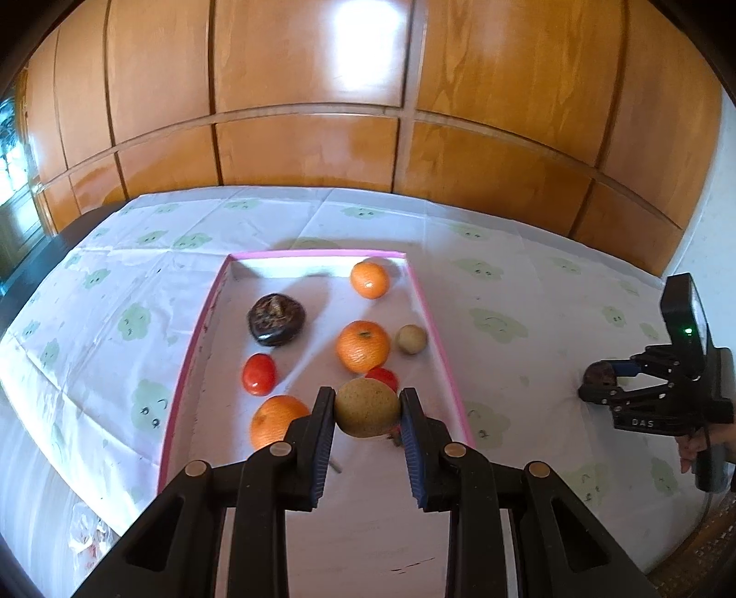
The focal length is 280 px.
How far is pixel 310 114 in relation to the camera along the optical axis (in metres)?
0.39

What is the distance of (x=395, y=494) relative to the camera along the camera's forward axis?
0.498ft

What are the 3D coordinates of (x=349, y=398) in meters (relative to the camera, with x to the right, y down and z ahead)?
(-0.006, 0.030, 0.107)

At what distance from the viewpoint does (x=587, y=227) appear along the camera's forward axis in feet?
1.43

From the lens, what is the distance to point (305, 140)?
430 millimetres

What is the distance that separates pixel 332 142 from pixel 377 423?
19.19 inches

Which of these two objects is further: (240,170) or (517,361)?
(240,170)

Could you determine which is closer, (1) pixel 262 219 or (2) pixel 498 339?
(2) pixel 498 339

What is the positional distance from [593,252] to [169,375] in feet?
2.32

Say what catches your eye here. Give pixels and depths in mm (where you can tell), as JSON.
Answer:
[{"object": "red tomato", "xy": [382, 377]}, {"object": "pink tray", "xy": [391, 310], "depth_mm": 262}, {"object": "wood panels", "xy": [363, 60]}, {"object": "tan round fruit", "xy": [366, 407], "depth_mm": 104}]

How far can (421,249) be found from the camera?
13.80 inches

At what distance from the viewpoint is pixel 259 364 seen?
0.18 meters

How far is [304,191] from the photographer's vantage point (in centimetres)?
45.7

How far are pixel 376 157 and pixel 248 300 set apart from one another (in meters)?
0.35

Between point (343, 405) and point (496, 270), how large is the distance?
0.31 m

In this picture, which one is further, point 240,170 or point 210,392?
point 240,170

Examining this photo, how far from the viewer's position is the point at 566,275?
1.168 feet

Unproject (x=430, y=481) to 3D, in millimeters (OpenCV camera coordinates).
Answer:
(17, 43, 66)
